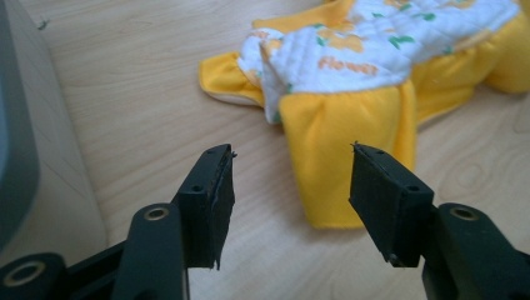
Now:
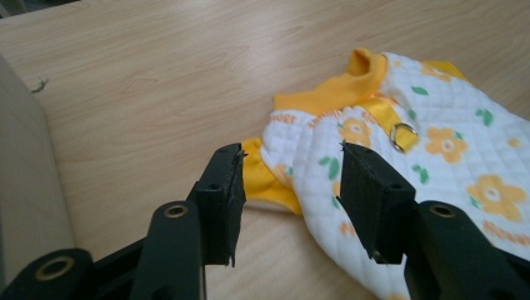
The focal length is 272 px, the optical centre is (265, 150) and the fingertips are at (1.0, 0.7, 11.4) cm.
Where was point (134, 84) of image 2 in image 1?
[130, 26]
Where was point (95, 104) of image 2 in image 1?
[94, 41]
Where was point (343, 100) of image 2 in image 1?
[311, 23]
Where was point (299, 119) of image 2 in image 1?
[272, 35]
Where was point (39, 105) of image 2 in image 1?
[44, 41]
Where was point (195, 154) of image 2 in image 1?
[186, 82]
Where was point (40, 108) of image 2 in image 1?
[45, 43]
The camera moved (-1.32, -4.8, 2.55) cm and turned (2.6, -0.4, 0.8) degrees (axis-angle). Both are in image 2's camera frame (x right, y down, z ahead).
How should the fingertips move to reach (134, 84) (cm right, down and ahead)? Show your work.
Same point in image 1: (130, 26)
Lens distortion: small
Without the rotation = (130, 26) rotated by (-2.6, 0.4, -0.8) degrees = (133, 43)
Disparity in y = 43 - 84 = -41 px
Pixels from centre = 43 - 150 = -107 px
Depth = (focal length · move down - pixels from centre · move ahead) / disparity = (272 · (-4.8) - (-107) · 2.55) / (-41) = (-1305.6 - (-272.85)) / (-41) = -1032.75 / (-41) = 25.2 cm
Right of the camera = (x - centre x) · depth / focal length = (134 - 265) · 25.2 / 272 = -12.1 cm
Down from the camera = (y - centre y) · depth / focal length = (84 - 150) · 25.2 / 272 = -6.1 cm
Offset = (right, down, depth) - fingertips = (-12.1, -6.1, 25.2) - (1.0, 0.7, 11.4) = (-13.1, -6.8, 13.8) cm
Between the fingers? no
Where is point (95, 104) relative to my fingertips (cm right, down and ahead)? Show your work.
Same point in image 1: (94, 41)
Lens distortion: small
Without the rotation = (94, 41) rotated by (-2.6, 0.4, -0.8) degrees = (98, 58)
Disparity in y = 58 - 104 = -46 px
Pixels from centre = 58 - 150 = -92 px
Depth = (focal length · move down - pixels from centre · move ahead) / disparity = (272 · (-4.8) - (-92) · 2.55) / (-46) = (-1305.6 - (-234.6)) / (-46) = -1071 / (-46) = 23.3 cm
Right of the camera = (x - centre x) · depth / focal length = (95 - 265) · 23.3 / 272 = -14.6 cm
Down from the camera = (y - centre y) · depth / focal length = (104 - 150) · 23.3 / 272 = -3.9 cm
Offset = (right, down, depth) - fingertips = (-14.6, -3.9, 23.3) - (1.0, 0.7, 11.4) = (-15.6, -4.6, 11.9) cm
Between the fingers? no
